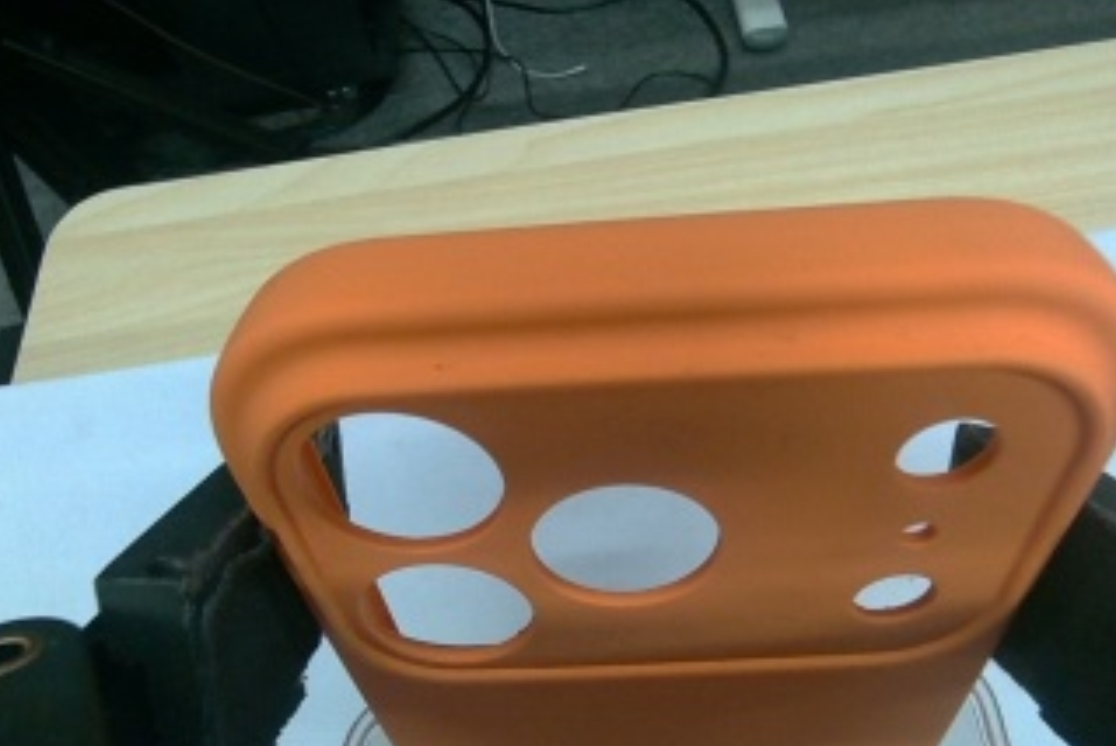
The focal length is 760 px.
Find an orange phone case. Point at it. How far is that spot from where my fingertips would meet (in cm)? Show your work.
Where the fingertips would meet: pixel (646, 460), depth ≈ 11.2 cm
Orange phone case: pixel (715, 355), depth ≈ 5.2 cm
Ahead = object depth - fingertip depth = 5.2 - 11.2 = -6.0 cm
Right of the fingertips ≈ -0.1 cm
Down from the fingertips ≈ -1.1 cm
Total distance = √(ahead² + right² + down²) = √((-6.0)² + (-0.1)² + (-1.1)²) = 6.1 cm
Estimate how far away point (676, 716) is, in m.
0.084
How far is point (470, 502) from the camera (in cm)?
21.3
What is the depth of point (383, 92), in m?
1.241
